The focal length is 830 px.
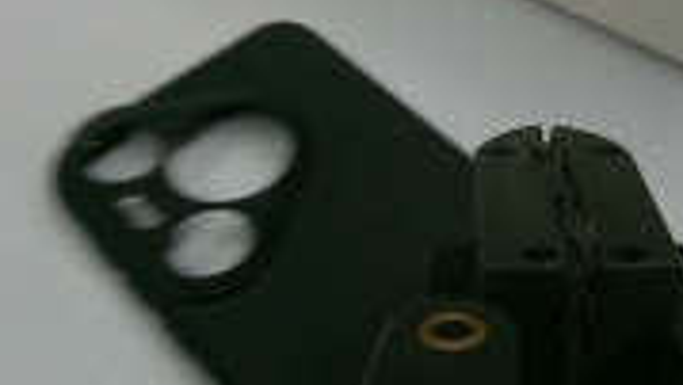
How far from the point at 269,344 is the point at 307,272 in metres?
0.018

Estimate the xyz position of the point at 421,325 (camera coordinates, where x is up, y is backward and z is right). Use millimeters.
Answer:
(-12, -74, 7)

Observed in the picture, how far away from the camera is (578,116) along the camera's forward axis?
210 mm

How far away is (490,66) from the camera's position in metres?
0.224

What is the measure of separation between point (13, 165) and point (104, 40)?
4.6cm

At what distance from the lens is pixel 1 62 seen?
245 mm

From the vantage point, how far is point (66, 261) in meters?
0.203

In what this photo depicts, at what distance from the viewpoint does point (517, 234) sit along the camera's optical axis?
0.273 ft

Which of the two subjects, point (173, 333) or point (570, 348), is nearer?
point (570, 348)

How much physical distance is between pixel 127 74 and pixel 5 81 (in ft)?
0.107

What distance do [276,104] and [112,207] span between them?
0.147 ft

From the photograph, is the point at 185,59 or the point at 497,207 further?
the point at 185,59

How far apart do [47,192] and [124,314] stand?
43mm

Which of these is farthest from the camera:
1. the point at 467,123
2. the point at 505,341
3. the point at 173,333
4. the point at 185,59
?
the point at 185,59

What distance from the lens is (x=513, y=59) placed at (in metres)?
0.224

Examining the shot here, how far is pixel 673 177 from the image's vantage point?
0.196 metres

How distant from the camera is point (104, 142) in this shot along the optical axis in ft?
0.683

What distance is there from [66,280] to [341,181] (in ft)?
0.217

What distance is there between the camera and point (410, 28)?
0.235 m

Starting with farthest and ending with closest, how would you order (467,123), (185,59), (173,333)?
(185,59) → (467,123) → (173,333)

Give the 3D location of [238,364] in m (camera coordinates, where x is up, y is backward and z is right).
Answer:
(-0.034, -0.172, -0.020)

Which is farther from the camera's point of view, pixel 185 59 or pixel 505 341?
pixel 185 59

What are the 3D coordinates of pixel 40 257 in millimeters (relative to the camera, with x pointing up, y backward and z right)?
(-15, -205, -68)
